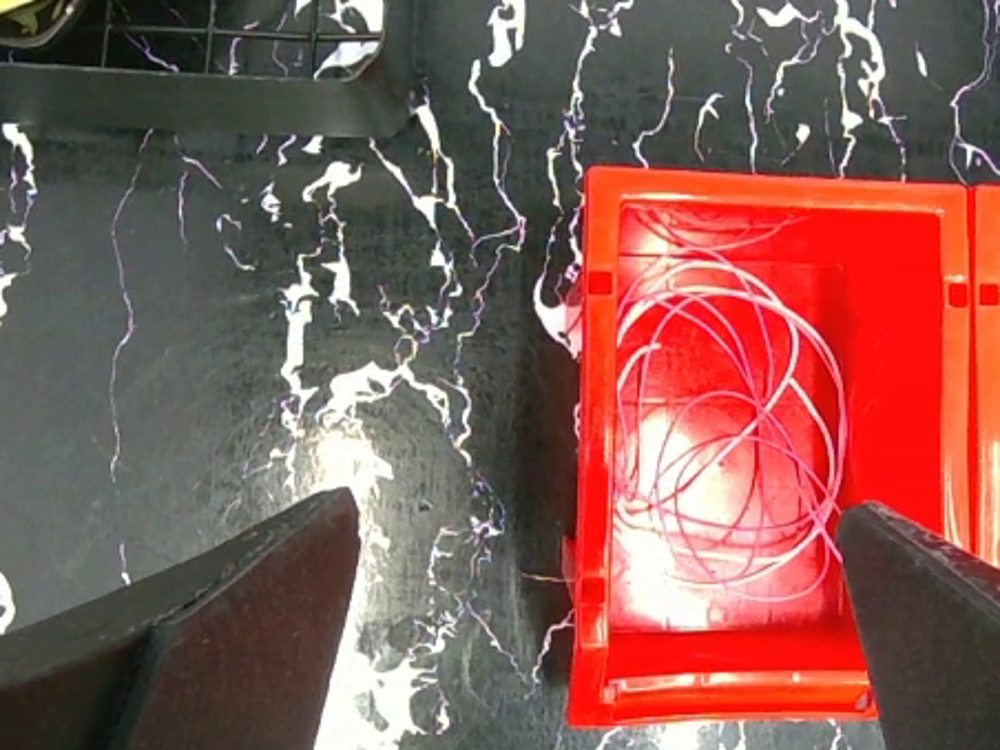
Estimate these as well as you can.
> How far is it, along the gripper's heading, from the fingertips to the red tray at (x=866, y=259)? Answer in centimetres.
Estimated 16.2 centimetres.
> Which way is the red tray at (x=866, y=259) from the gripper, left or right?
From what I can see, right.
